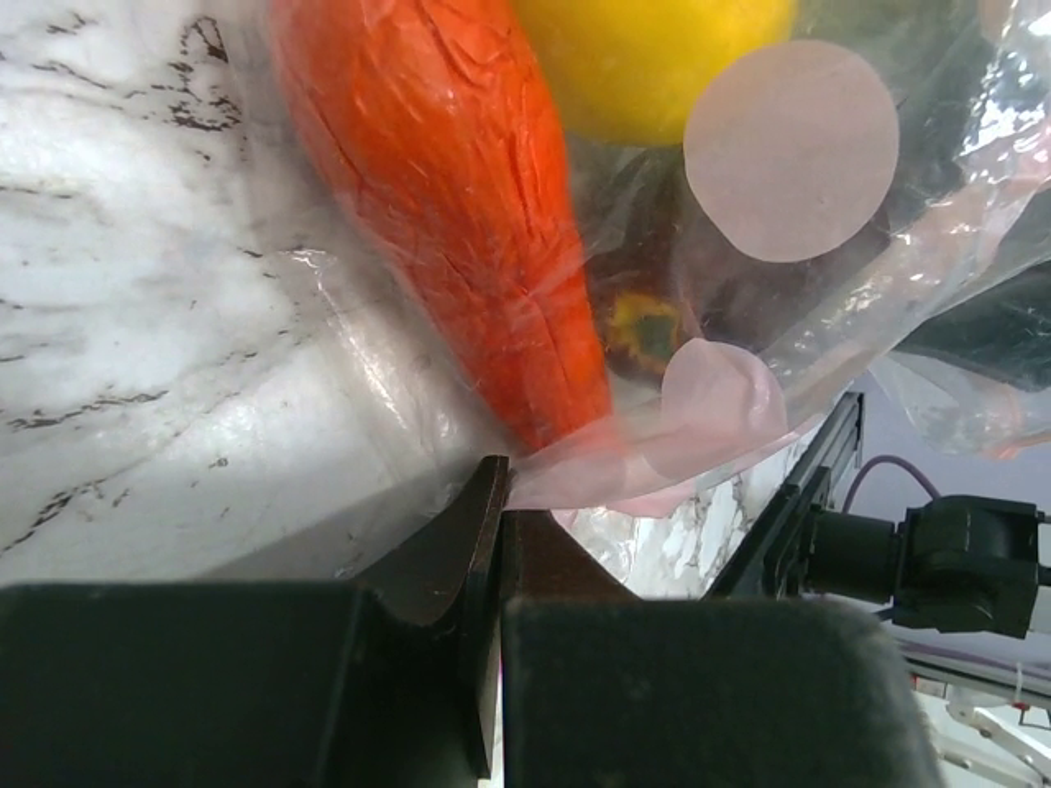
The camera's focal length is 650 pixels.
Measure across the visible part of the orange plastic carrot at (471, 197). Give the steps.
True size: about 3.4 cm
Edge pixels: (373, 237), (565, 160)
Size in pixels = sqrt((565 - 373)^2 + (237 - 160)^2) = 207 px
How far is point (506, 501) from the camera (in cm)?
11.7
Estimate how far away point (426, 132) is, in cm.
8.8
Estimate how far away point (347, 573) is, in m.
0.118
